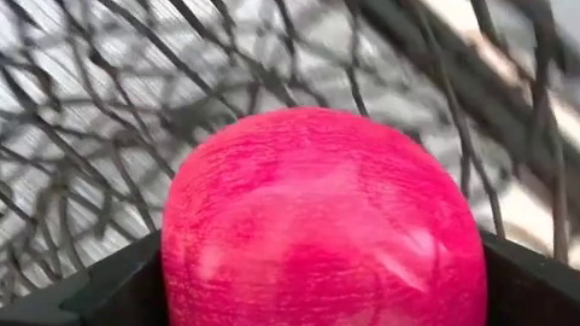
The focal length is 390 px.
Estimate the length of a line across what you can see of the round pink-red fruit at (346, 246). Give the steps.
True size ≈ 6.5 cm
Opposite edges: (160, 246), (481, 246)
Apparent size = 481 − 160 = 321 px
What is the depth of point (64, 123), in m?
0.20
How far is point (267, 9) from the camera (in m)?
0.20
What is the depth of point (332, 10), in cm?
20.5
